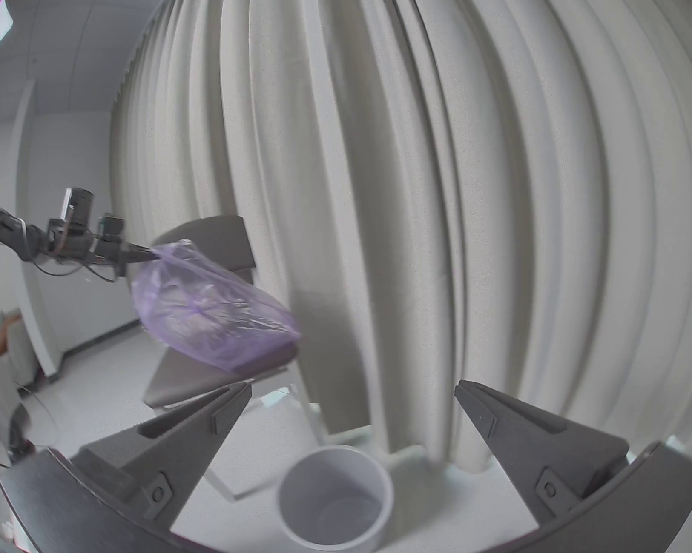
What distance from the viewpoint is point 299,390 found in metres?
0.500

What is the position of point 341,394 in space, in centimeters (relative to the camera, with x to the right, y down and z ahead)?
(-1.4, 36.7, 63.2)

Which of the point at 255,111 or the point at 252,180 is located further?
the point at 252,180

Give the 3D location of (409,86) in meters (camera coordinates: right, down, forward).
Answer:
(0.099, -0.298, 0.269)

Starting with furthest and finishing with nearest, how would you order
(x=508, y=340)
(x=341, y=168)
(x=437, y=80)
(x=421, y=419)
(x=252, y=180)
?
(x=252, y=180) → (x=421, y=419) → (x=341, y=168) → (x=508, y=340) → (x=437, y=80)

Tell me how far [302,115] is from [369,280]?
1.396 ft

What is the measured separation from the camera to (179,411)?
0.053 m

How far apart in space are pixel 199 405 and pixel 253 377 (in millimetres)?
428

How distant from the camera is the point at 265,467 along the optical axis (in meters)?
0.558

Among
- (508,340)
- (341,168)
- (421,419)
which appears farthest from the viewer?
(421,419)

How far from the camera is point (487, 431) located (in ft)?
0.213

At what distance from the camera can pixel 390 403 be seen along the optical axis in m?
0.500

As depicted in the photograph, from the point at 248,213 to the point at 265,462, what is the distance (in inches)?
32.85

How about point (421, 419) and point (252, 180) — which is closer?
point (421, 419)

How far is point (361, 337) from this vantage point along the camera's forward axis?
51.1 centimetres

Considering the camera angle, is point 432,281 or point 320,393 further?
point 320,393

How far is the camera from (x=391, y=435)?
528 mm

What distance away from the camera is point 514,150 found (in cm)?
27.7

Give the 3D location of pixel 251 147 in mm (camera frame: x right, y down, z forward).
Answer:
(-295, -397, 591)

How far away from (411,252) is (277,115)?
44.9 cm

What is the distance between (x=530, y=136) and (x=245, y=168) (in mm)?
730

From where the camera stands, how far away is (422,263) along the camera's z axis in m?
0.355

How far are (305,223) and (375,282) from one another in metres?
0.222
